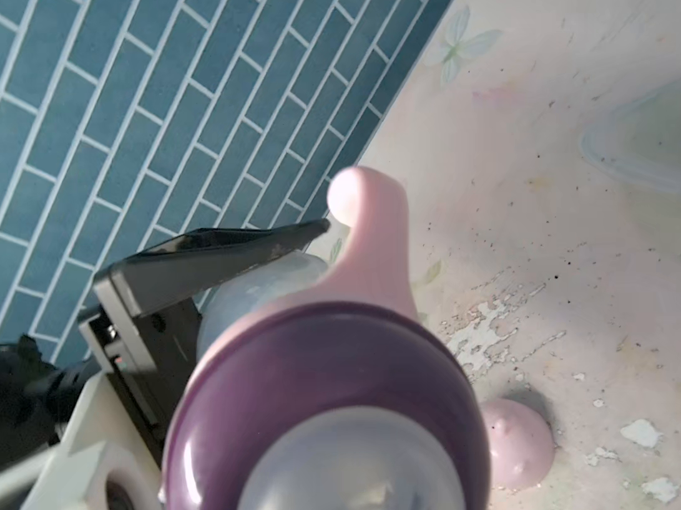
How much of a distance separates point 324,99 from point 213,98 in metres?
0.166

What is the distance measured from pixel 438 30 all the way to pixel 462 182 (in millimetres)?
252

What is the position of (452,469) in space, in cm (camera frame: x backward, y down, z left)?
(-7.5, 3.7, -2.0)

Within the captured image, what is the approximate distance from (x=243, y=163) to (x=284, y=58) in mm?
144

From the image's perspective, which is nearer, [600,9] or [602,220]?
[602,220]

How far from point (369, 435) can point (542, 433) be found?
1.037 ft

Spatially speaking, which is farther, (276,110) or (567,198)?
(276,110)

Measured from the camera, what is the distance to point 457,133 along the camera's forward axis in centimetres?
53.5

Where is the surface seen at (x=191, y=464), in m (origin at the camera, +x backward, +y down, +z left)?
(-0.070, 0.035, 0.026)

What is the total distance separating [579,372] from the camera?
34.3cm

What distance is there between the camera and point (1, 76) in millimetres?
469

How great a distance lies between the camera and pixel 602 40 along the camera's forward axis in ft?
1.458

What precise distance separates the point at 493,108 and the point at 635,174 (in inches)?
7.07

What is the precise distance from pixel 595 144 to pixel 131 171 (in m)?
0.537

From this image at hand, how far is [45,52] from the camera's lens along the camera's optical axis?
1.577 feet

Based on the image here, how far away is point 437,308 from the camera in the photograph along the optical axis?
460 millimetres

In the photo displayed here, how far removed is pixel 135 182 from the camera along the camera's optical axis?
22.57 inches

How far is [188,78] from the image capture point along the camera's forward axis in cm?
55.9

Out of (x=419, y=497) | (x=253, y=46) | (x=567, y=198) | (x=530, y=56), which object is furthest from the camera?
(x=253, y=46)

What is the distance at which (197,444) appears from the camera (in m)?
0.071

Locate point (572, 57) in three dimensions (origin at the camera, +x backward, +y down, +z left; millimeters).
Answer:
(-461, -185, -235)

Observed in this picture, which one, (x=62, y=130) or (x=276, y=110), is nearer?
(x=62, y=130)

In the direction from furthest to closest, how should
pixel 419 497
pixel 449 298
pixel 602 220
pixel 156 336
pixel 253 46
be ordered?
pixel 253 46 → pixel 449 298 → pixel 602 220 → pixel 156 336 → pixel 419 497
